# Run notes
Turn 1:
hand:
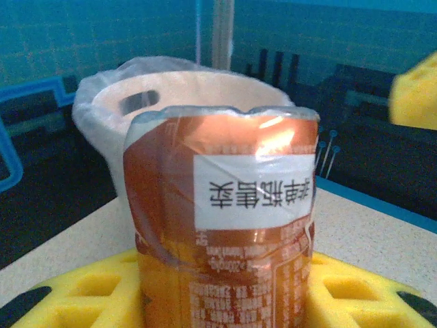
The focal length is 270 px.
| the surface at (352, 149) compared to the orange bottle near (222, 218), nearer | The orange bottle near (222, 218). |
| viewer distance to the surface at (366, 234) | 56.4 centimeters. |
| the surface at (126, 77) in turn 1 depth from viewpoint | 41.3 centimeters. |
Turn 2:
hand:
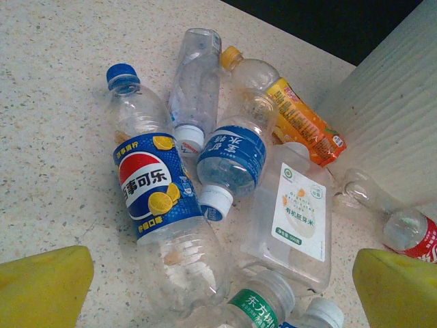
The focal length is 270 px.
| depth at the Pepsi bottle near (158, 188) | 19.9 centimeters. |
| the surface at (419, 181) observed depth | 31.7 centimeters. |
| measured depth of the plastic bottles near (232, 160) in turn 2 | 24.3 centimeters. |
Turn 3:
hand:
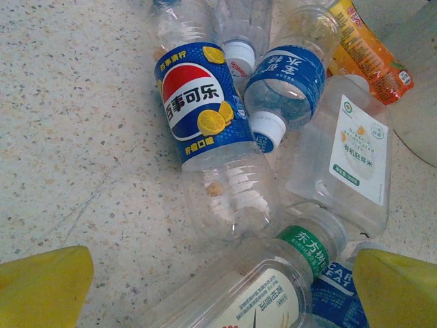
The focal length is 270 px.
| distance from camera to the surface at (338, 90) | 24.6 centimeters. |
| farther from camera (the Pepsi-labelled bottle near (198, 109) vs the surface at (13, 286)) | The Pepsi-labelled bottle near (198, 109). |
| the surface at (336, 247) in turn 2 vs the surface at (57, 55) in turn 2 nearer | The surface at (57, 55) in turn 2. |
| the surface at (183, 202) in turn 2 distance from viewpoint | 20.1 centimeters. |
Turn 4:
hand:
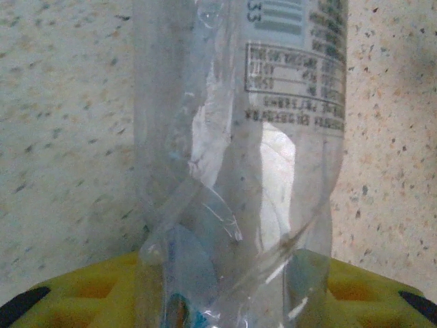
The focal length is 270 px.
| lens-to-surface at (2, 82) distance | 9.1 centimeters. |
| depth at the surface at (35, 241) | 9.4 centimeters. |
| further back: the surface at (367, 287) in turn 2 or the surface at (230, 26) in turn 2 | The surface at (230, 26) in turn 2. |
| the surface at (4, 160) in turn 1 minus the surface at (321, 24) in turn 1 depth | -17.1 centimeters. |
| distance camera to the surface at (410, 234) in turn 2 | 33.0 centimeters. |
